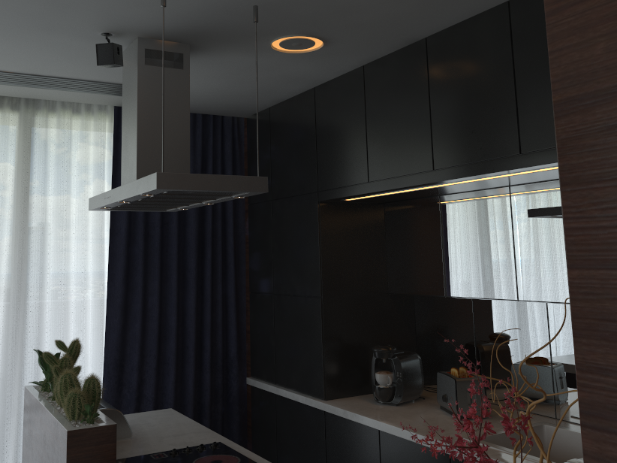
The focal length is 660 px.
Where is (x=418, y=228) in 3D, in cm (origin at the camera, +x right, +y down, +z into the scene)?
(63, -2, 383)

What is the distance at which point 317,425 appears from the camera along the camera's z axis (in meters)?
3.87

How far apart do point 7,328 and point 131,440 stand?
4.44 ft

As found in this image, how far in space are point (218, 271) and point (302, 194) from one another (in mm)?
955

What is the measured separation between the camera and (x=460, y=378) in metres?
3.34

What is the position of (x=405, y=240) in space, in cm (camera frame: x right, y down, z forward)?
(57, 5, 392)

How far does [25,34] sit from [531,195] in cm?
242

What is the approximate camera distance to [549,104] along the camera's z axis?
2.45m

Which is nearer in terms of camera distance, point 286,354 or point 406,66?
point 406,66

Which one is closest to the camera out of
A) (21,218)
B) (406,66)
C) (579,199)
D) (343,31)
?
(579,199)

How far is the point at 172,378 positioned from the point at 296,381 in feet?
2.78

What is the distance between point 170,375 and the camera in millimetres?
4346

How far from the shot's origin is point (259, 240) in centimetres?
450

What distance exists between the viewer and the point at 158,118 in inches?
115

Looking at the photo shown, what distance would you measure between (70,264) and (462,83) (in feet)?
8.76

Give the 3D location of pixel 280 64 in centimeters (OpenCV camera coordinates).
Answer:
(-15, -87, 340)

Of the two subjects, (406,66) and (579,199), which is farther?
(406,66)

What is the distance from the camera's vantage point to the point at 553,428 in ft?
10.3

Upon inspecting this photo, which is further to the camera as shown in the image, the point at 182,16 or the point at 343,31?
the point at 343,31

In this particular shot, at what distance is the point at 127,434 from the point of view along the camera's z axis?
3083 mm

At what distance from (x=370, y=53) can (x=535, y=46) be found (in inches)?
38.1

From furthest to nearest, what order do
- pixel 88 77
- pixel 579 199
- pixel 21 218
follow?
pixel 21 218
pixel 88 77
pixel 579 199

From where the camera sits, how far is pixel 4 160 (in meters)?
3.93
